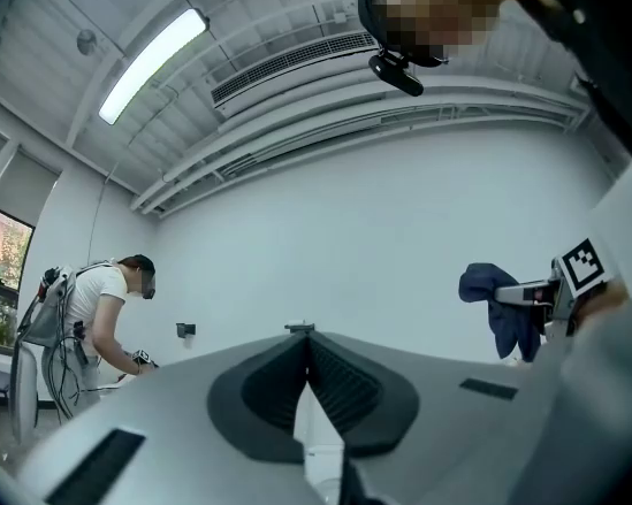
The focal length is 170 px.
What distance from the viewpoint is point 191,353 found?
47.43 inches

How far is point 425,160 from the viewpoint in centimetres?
114.3

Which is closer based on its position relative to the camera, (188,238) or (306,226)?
(306,226)

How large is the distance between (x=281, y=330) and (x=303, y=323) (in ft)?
0.68

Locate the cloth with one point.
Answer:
(500, 303)

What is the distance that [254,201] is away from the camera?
149.2 cm

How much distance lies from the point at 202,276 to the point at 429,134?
2.43m

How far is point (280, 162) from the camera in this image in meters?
1.43

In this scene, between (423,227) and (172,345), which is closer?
(423,227)

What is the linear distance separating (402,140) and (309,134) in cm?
80.3

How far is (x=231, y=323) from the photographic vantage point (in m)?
1.19

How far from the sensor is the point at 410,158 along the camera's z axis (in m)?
1.18

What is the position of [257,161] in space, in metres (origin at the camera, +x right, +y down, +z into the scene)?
(-0.565, -0.888, 1.504)

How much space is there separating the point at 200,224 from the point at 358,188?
5.331 ft

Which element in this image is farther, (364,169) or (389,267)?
(364,169)

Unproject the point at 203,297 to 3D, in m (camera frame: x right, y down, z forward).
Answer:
(-0.993, 0.408, 1.339)

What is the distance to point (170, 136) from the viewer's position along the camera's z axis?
1217mm

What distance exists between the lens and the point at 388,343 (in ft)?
2.90
